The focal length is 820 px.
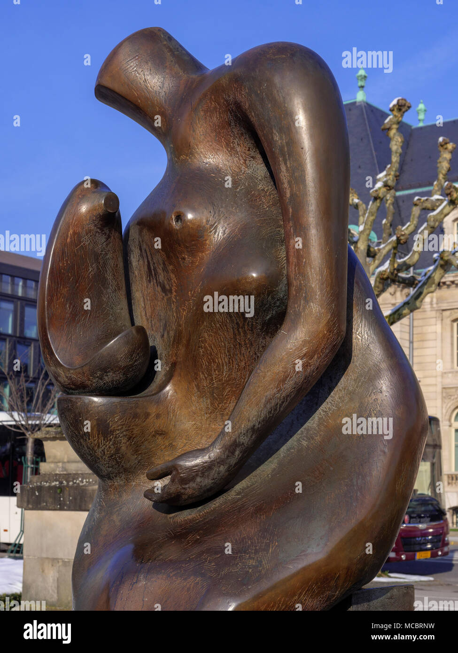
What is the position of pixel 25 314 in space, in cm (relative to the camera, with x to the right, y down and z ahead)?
(-1085, -61, 4344)

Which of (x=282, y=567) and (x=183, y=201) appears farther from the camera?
(x=183, y=201)

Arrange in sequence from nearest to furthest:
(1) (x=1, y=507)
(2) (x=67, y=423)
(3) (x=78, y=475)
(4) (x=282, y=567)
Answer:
(4) (x=282, y=567), (2) (x=67, y=423), (3) (x=78, y=475), (1) (x=1, y=507)

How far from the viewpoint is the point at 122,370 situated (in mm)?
2504

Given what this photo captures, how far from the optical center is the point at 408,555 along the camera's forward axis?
610 inches

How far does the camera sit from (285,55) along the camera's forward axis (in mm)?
2406

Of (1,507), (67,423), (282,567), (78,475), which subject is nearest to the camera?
(282,567)

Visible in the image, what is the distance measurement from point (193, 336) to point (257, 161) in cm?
59

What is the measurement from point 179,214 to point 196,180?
14 centimetres

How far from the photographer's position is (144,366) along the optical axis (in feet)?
8.43

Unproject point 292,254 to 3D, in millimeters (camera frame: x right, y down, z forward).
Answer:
(180, -203, 2314)

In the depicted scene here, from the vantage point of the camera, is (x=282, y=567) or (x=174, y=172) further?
(x=174, y=172)

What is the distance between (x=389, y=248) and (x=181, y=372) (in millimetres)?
11914

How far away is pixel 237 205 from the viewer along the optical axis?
256 cm

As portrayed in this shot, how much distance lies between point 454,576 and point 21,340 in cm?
3284

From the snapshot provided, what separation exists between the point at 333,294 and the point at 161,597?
0.95 meters

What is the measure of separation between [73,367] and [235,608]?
89 centimetres

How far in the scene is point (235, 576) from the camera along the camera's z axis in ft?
7.05

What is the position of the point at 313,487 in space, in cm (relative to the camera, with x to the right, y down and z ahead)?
(24, 45, 230)

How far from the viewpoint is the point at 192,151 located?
2705 millimetres

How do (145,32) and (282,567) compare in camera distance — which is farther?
(145,32)

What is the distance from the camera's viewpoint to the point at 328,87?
7.80ft

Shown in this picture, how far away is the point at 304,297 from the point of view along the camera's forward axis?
227cm
